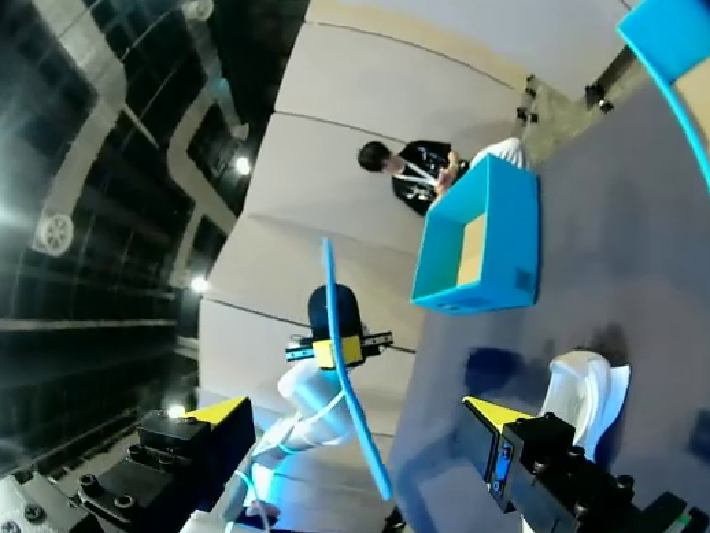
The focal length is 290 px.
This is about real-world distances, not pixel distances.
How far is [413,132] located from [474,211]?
4.726 ft

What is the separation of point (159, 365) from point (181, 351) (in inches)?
24.48

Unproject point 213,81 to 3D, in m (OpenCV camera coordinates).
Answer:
(-2.429, -3.294, 3.824)

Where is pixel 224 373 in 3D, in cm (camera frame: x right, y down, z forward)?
(-94.0, 74.1, 180.6)

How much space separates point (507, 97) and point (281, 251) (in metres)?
2.134

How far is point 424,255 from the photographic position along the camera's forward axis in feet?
2.800

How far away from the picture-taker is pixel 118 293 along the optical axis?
3.531 metres

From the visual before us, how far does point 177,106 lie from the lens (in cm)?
342.8

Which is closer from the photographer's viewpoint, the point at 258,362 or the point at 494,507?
the point at 494,507

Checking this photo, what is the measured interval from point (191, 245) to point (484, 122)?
5.429 m

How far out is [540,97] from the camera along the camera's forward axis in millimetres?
1654

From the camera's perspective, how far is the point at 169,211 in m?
4.432

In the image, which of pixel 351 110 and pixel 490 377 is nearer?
pixel 490 377

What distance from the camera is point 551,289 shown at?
1.448 feet

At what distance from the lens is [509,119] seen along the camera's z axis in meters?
1.871

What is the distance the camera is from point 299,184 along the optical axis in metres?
2.006

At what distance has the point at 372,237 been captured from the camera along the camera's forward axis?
2.075m

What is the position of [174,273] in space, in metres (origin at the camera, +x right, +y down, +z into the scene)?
(-3.611, 0.049, 4.996)

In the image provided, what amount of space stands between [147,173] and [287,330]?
3.839m

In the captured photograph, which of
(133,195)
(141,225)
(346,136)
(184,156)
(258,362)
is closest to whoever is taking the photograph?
(258,362)

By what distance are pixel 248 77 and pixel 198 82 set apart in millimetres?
1030

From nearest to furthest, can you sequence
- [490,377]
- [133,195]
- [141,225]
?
[490,377]
[133,195]
[141,225]

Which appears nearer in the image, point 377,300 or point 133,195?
point 377,300
